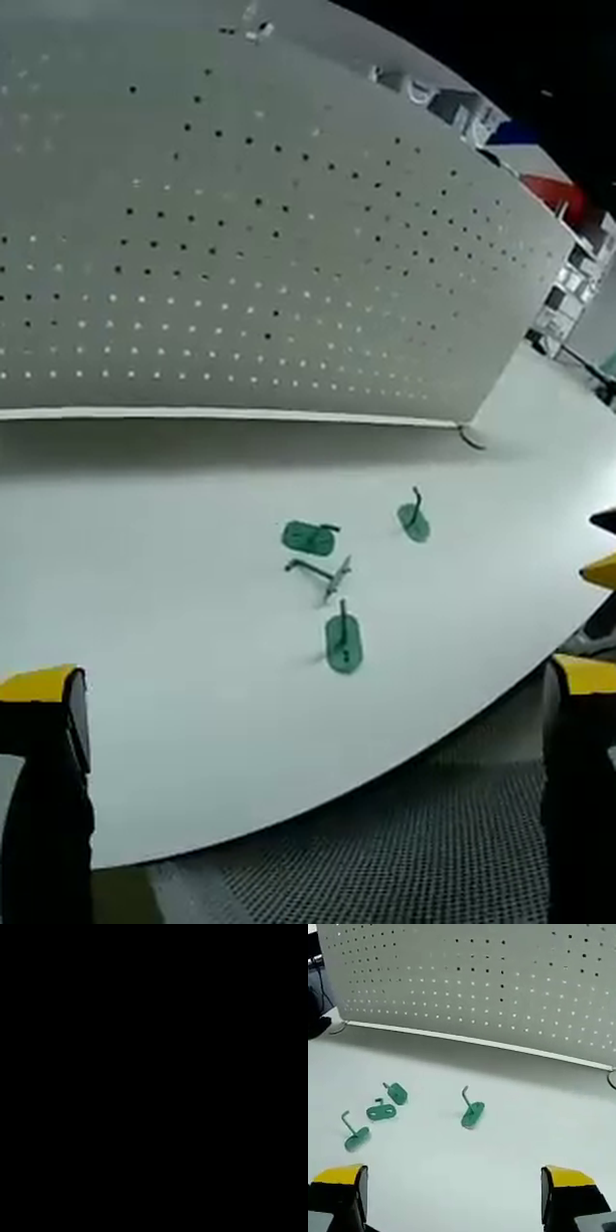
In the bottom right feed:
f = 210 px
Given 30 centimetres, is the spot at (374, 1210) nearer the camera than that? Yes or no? Yes
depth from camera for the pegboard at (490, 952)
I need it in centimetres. About 29.9 centimetres
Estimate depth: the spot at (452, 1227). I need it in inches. About 7.5 inches
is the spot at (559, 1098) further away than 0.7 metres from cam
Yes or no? No
